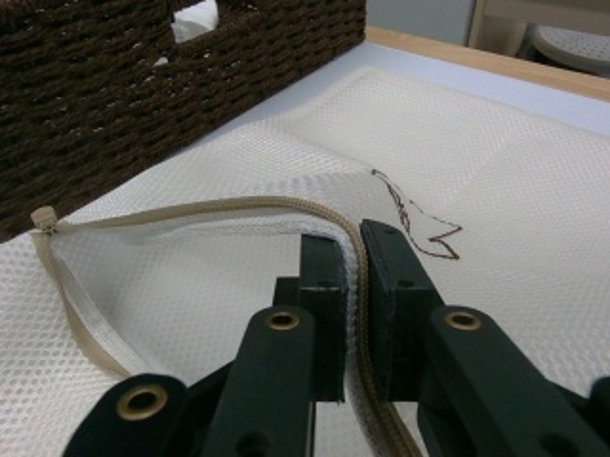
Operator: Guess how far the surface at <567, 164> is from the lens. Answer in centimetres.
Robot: The depth is 26.4 cm.
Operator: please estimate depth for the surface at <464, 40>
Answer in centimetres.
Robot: 130.9 cm.
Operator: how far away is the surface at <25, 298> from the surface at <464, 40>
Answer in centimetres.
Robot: About 143.9 cm, straight-line.
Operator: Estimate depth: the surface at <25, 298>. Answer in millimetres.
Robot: Approximately 181 mm.
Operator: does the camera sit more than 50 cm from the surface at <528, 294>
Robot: nope
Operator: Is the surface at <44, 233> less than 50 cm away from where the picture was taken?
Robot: yep
